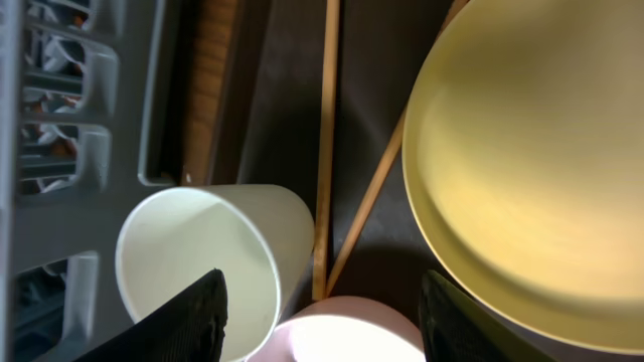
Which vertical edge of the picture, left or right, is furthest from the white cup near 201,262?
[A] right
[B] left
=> A
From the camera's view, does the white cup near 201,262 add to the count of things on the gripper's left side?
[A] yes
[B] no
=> A
